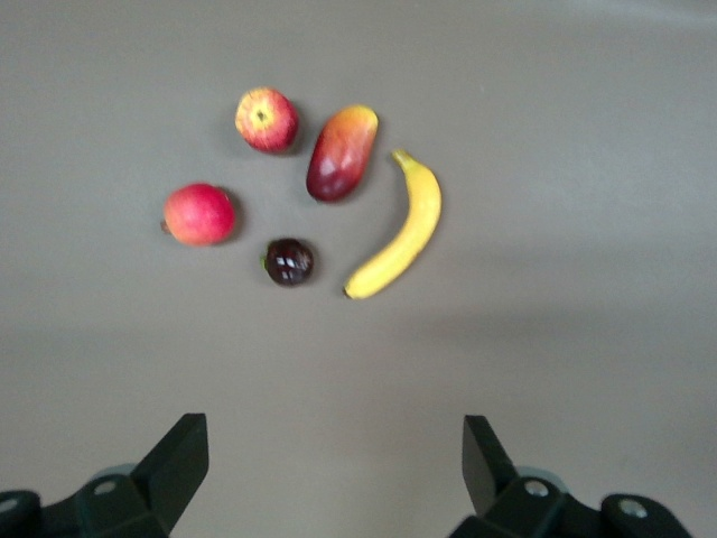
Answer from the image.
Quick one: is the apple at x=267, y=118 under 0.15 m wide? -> yes
